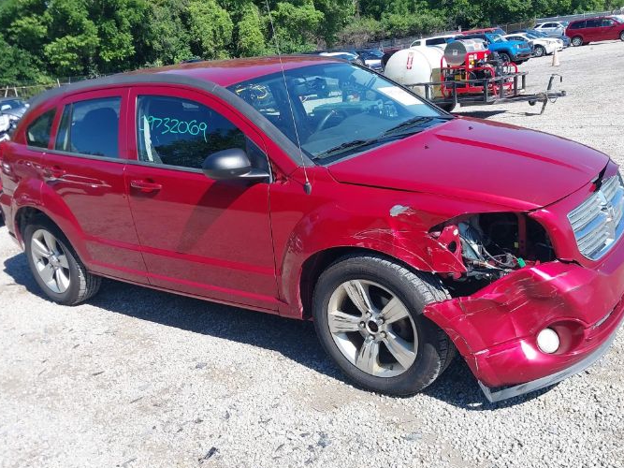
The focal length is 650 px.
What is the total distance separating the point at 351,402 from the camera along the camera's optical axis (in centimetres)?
368

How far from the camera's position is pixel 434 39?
106 feet

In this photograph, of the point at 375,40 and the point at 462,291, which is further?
the point at 375,40

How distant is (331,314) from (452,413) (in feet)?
2.80

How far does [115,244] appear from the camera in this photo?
16.0 feet

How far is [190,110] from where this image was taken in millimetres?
4273

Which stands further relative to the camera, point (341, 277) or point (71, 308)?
point (71, 308)

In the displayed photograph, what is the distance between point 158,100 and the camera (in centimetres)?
444

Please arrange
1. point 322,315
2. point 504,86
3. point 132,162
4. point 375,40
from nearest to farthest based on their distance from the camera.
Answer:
point 322,315 → point 132,162 → point 504,86 → point 375,40

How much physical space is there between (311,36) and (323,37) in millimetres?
1844

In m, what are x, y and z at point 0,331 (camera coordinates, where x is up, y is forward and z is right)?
(-0.80, 5.26, -2.55)

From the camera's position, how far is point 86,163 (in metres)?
4.89

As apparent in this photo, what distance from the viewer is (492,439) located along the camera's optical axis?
3.23 meters

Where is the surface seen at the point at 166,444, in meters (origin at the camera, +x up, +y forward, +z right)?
(-1.15, 3.51, -0.80)

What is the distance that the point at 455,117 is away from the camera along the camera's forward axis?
15.6 ft

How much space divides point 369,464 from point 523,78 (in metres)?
12.6

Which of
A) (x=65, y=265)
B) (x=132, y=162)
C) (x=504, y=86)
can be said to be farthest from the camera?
(x=504, y=86)

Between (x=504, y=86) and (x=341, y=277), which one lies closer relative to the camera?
(x=341, y=277)

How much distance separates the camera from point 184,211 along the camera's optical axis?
4.27 meters

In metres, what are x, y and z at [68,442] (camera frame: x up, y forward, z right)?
(-1.18, 3.64, -1.38)

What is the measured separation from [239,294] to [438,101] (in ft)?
35.1

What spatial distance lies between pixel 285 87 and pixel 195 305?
6.67 feet

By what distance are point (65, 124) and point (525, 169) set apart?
3.62m
